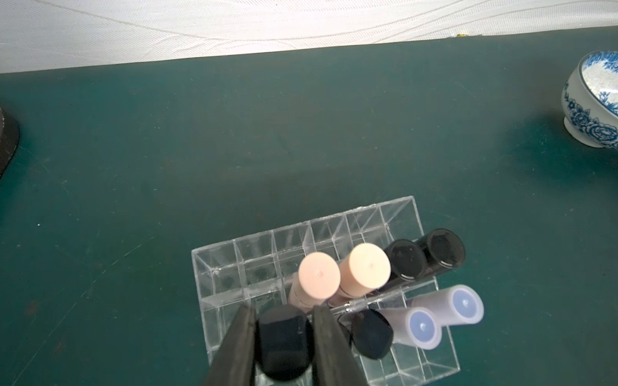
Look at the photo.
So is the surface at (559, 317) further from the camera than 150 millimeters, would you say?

Yep

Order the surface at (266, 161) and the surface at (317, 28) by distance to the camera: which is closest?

surface at (266, 161)

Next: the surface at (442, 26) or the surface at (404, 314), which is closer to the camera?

surface at (404, 314)

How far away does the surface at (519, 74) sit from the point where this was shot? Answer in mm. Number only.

360

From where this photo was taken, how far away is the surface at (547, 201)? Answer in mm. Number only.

281

